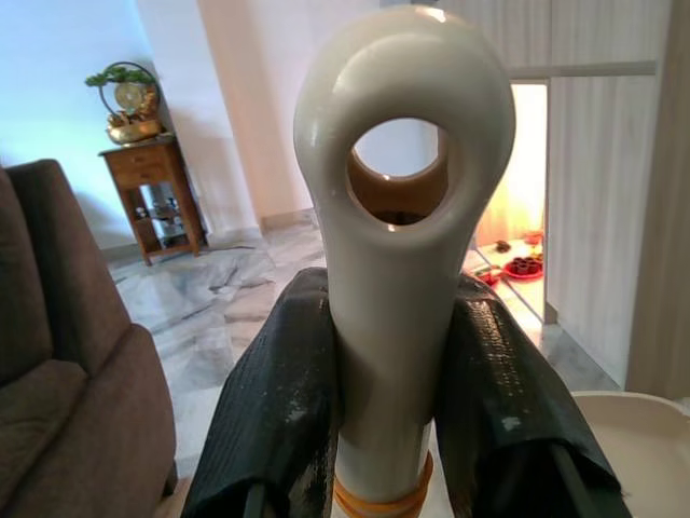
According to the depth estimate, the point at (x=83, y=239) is eight hundred thirty-six millimetres from the camera.
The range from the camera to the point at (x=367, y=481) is ninety millimetres.
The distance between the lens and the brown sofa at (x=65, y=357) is seven hundred eighty millimetres.
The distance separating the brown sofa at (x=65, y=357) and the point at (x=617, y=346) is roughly one thousand one hundred fifty-nine millimetres.
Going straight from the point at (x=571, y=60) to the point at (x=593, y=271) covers four hundred ninety-five millimetres.
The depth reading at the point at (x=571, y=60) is nine hundred eighty-nine millimetres.
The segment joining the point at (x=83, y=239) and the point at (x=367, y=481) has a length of nine hundred eight millimetres.
